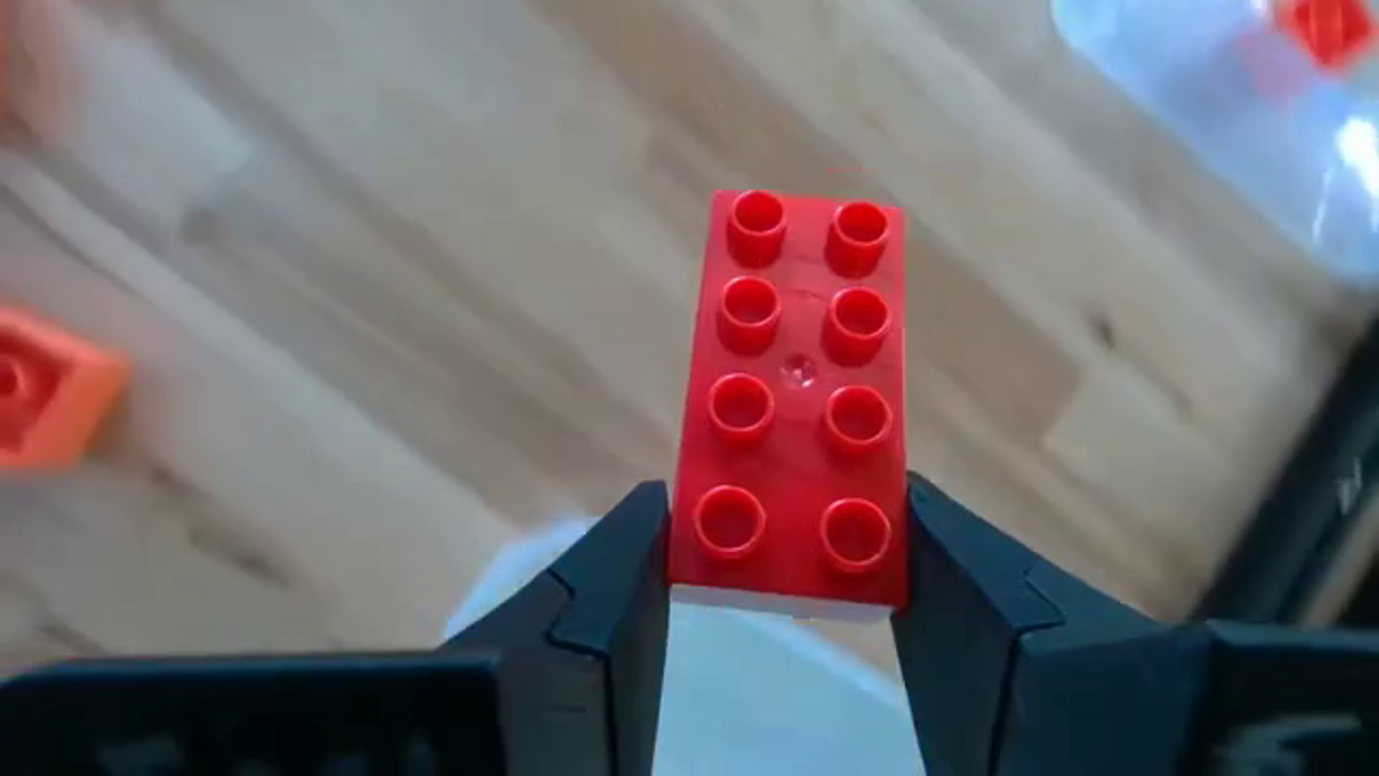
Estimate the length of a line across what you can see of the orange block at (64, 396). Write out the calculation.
Actual size: about 3.6 cm
Edge pixels: (64, 333), (64, 466)
Size in the image = 466 - 333 = 133 px
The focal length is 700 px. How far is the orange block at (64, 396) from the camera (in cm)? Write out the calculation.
Distance from the camera = focal length * actual size / size in the image = 700 * 3.6 / 133 = 18.9 cm
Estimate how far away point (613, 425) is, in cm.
22.0
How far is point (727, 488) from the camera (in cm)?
8.7
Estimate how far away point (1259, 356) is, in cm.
26.7
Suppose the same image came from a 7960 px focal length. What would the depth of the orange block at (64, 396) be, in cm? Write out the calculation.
Distance from the camera = focal length * actual size / size in the image = 7960 * 3.6 / 133 = 215.5 cm
